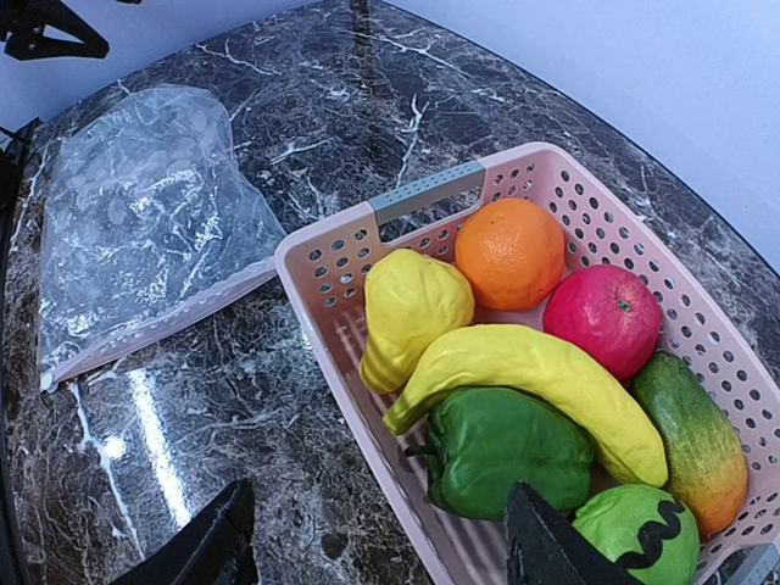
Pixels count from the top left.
Prompt: In the image, to point at the orange, up or down for the end effector?
Response: up

Prompt: Which direction, left or right, aligns the end effector with the orange?
Response: right

Prompt: Measure the gap from the fingertips to the red round fruit. (in m) Just the number.
Response: 0.176

Prompt: How far ahead of your fingertips is the orange, counting only the way the gripper faces, in m? Just the number.
Response: 0.167

